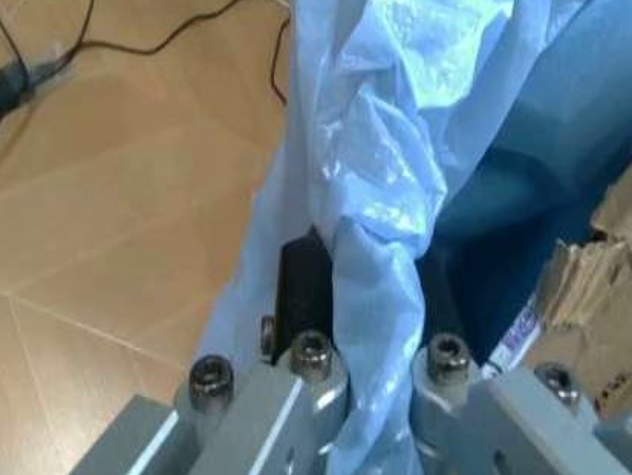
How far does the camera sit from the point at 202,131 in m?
1.017

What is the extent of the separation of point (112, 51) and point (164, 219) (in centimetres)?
30.6

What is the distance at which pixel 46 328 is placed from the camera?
2.575 ft

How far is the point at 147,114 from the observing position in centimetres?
98.4

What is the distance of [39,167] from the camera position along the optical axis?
0.868 metres

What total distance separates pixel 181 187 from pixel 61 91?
10.42 inches

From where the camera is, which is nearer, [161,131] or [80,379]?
[80,379]

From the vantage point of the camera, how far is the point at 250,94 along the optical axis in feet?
3.591

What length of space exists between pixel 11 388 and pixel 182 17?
0.671m

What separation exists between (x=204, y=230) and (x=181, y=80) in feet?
0.884

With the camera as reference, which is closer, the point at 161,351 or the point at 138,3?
the point at 161,351

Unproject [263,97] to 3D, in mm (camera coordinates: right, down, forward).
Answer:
(-115, -235, 1107)

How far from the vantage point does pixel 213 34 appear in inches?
43.93

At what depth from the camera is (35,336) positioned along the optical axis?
0.775 metres

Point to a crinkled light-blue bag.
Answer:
(436, 58)

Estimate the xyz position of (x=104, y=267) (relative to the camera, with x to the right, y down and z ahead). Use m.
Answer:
(-0.363, 0.038, 0.851)

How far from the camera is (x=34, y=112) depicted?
90.1 cm
